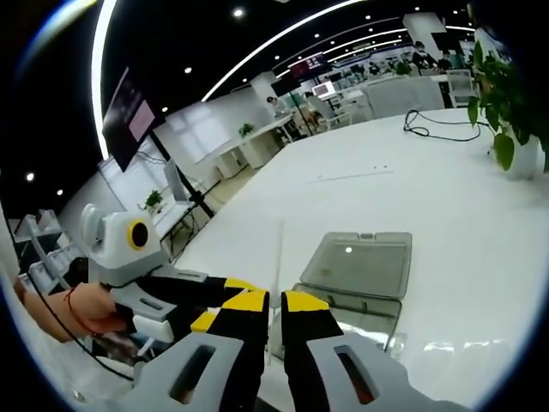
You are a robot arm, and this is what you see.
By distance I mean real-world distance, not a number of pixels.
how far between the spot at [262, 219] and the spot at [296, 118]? 162.8 in.
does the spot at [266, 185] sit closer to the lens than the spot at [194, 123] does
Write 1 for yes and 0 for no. 1
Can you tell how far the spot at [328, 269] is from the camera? 10.6 in.
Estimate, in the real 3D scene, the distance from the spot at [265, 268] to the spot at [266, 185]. 18.6 in.
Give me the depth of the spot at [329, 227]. 15.2 in.
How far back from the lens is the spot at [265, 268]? 15.2 in.
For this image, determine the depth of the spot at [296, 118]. 157.2 in.
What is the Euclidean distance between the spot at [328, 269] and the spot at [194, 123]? 228.4 in.
